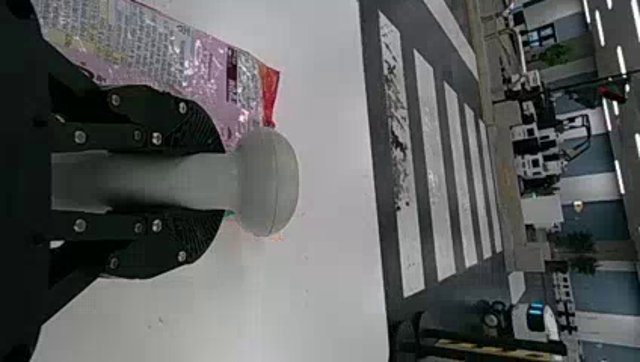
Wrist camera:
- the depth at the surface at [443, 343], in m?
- 2.686 metres
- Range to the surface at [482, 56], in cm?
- 607.4 centimetres
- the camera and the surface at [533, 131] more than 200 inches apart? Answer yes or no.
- yes
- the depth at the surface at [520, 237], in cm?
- 651.3 centimetres
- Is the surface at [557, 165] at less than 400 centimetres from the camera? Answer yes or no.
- no
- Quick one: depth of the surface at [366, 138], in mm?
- 578 millimetres
